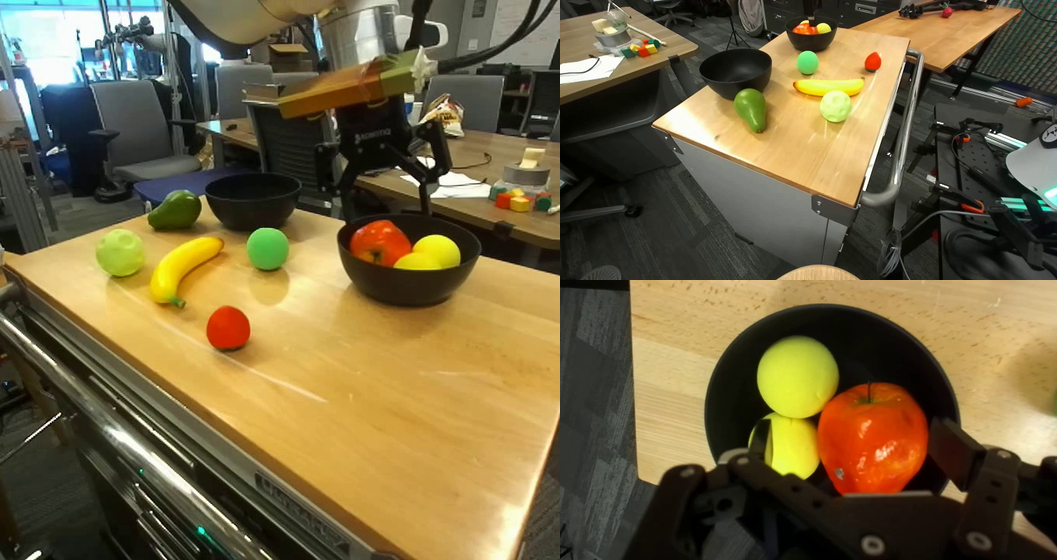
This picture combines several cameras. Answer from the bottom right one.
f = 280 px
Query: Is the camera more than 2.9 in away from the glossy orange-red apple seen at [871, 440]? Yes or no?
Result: Yes.
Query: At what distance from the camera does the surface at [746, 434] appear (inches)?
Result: 9.2 in.
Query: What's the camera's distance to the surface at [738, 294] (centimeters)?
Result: 24.8 cm.
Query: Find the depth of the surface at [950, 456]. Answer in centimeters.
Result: 13.9 cm.
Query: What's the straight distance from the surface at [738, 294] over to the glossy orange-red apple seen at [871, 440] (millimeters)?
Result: 177 mm.
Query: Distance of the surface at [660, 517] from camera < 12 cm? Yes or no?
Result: Yes.
